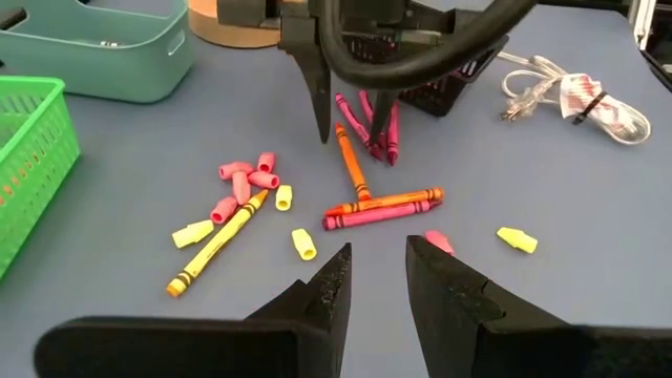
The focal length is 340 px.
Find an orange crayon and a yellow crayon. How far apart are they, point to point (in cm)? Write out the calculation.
Orange crayon: pixel (362, 192), depth ≈ 25.1 cm
Yellow crayon: pixel (179, 285), depth ≈ 19.4 cm
Gap in the image plane ≈ 12.1 cm
Depth gap = 25.1 - 19.4 = 5.7 cm
Total distance = √(gap in the image plane² + depth gap²) = √(12.1² + 5.7²) = 13.4 cm
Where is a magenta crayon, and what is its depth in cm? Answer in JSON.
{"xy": [353, 219], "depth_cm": 23.6}
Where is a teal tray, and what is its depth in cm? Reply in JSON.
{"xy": [118, 53], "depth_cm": 25.6}
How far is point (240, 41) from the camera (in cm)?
37.1
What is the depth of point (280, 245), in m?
0.226
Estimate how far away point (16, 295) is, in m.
0.191
